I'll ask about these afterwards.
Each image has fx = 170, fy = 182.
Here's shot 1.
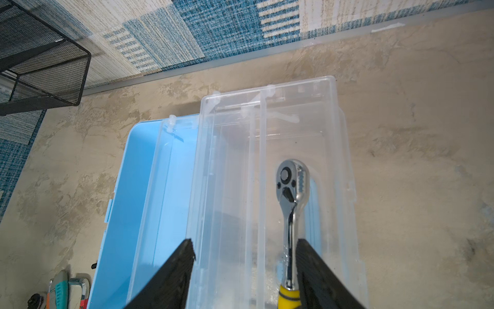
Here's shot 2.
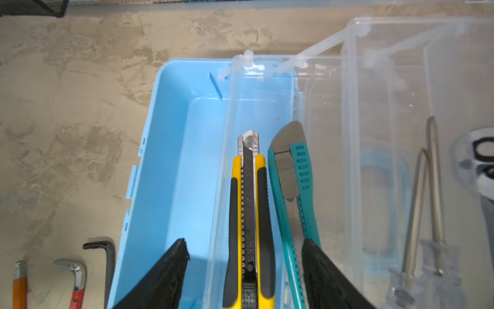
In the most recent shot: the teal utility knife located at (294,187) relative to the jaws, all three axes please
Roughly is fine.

Head 2 inches to the right, 0 inches up and 2 inches forward.

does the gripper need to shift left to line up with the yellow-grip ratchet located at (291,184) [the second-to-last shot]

no

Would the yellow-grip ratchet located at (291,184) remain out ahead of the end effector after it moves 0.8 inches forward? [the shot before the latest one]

yes

